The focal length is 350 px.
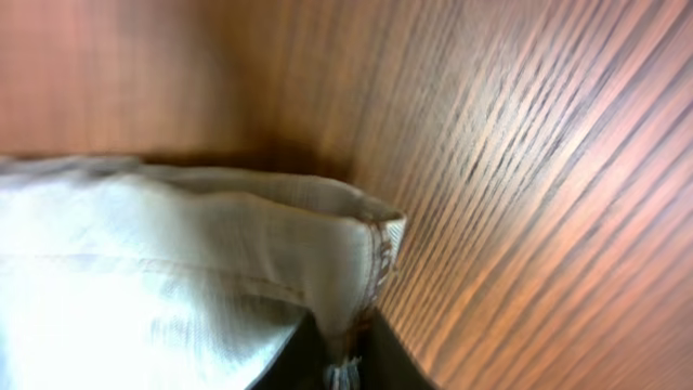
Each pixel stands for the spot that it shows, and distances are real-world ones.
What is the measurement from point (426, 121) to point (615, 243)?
8.5 cm

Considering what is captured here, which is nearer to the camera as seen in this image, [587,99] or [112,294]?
[587,99]

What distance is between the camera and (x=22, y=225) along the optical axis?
0.344 feet

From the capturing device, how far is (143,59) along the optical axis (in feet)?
0.269

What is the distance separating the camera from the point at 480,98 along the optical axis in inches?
3.57

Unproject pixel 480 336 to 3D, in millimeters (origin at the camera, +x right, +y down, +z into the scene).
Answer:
(56, 59, 144)

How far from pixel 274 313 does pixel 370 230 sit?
0.039 metres

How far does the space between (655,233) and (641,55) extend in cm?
6.6

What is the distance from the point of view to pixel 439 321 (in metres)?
0.138

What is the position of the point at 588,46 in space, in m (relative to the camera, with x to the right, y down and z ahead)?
(0.060, -0.036, 0.085)

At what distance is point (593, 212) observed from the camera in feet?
0.369

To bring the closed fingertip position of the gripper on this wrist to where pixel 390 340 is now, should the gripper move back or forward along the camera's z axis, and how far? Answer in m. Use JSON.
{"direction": "back", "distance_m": 0.025}

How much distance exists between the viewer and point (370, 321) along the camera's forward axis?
7.9 centimetres

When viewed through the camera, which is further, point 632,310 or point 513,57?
point 632,310

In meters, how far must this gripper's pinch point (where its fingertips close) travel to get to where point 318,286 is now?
0.012

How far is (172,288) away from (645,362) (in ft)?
0.670

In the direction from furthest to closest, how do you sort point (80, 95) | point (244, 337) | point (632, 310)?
point (632, 310) → point (244, 337) → point (80, 95)

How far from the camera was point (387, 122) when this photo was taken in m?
0.093

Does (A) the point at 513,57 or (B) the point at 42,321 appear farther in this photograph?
(B) the point at 42,321

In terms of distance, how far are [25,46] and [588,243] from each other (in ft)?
0.554

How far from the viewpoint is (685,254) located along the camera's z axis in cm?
12.4

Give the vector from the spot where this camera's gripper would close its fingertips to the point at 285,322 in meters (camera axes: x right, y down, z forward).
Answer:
(-0.017, 0.003, 0.007)

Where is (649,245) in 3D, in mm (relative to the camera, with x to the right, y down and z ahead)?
(106, 18, 121)

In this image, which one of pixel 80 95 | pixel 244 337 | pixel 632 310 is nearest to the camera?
pixel 80 95

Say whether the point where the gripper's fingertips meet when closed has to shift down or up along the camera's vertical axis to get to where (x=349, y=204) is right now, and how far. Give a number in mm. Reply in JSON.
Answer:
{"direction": "up", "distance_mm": 32}

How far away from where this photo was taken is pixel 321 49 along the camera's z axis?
0.083 m

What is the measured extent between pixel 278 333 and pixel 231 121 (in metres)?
0.062
